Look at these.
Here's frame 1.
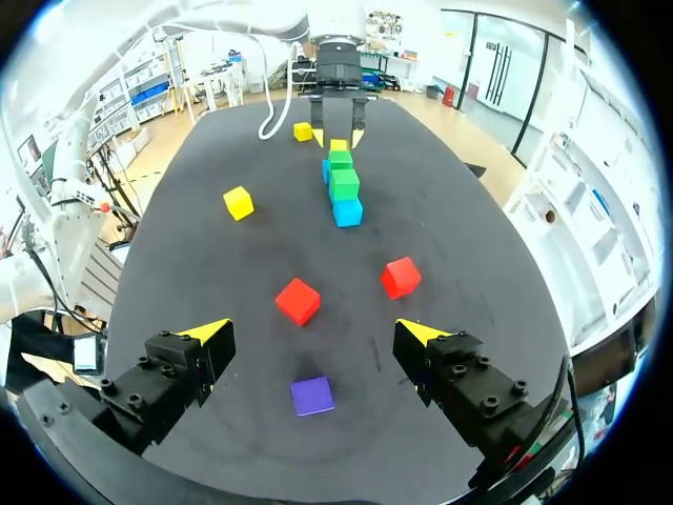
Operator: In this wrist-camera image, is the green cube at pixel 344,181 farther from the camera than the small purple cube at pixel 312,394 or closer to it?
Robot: farther
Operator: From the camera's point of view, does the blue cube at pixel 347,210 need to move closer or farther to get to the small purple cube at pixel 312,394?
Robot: closer
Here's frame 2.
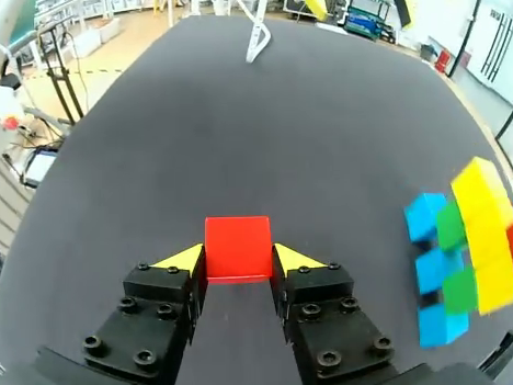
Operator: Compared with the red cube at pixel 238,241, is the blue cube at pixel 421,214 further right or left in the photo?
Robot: right
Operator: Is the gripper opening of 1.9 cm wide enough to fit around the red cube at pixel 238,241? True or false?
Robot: false
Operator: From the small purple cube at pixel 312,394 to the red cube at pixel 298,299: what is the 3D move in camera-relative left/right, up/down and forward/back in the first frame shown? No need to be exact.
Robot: left 1 cm, up 7 cm, forward 5 cm
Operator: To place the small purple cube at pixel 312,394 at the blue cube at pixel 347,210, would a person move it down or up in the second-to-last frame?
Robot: up
